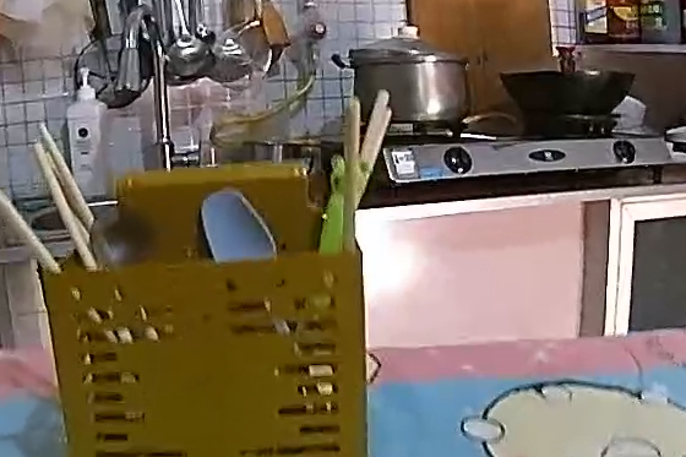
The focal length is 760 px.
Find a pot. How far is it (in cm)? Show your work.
Pixel: (422, 76)
Endpoints: (390, 38), (427, 124)
Apparent span = √((427 − 390)² + (124 − 38)²) = 94 px
True span ≈ 18.6 cm
Depth = focal length × true span ÷ apparent span = 760 × 18.6 ÷ 94 = 150.4 cm
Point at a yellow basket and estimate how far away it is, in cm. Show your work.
Pixel: (211, 386)
Endpoints: (58, 390), (364, 377)
Apparent span = √((364 − 58)² + (390 − 377)²) = 306 px
True span ≈ 15.1 cm
Depth = focal length × true span ÷ apparent span = 760 × 15.1 ÷ 306 = 37.5 cm
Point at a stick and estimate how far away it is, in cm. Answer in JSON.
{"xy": [81, 237], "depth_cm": 40.0}
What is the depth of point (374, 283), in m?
1.352
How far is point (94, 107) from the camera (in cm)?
160.4
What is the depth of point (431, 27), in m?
1.804
